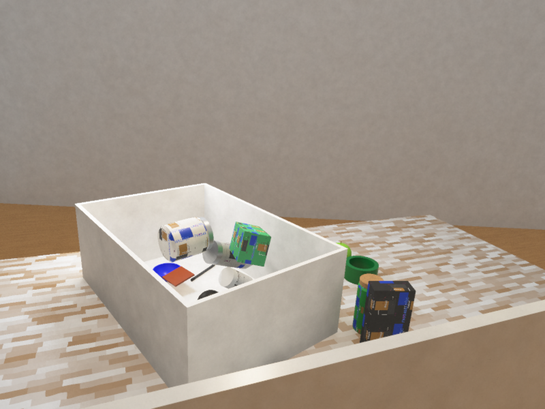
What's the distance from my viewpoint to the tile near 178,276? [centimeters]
Approx. 111.0 centimeters.
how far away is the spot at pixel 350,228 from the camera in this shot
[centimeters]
Approx. 162.1 centimeters.
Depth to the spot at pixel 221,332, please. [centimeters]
Approx. 72.6 centimeters.
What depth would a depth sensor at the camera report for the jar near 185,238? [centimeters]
Approx. 92.6 centimeters.
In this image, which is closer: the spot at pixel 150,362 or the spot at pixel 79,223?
The spot at pixel 150,362.
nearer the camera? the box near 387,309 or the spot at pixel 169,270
The box near 387,309.
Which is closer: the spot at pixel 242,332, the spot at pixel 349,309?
The spot at pixel 242,332.
